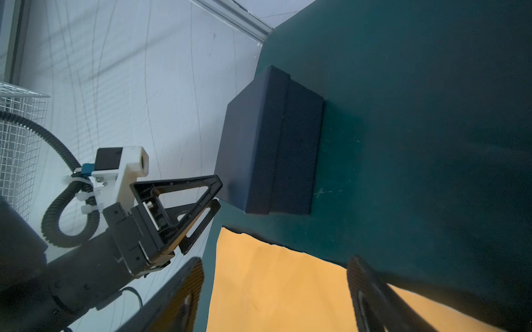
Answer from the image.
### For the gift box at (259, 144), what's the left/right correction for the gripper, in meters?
Roughly 0.01 m left.

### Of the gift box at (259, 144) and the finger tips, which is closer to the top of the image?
The gift box at (259, 144) is nearer the top of the image than the finger tips.

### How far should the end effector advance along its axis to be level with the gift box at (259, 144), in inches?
Approx. 4 in.

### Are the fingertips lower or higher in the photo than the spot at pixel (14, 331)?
In the photo, the fingertips appear higher than the spot at pixel (14, 331).

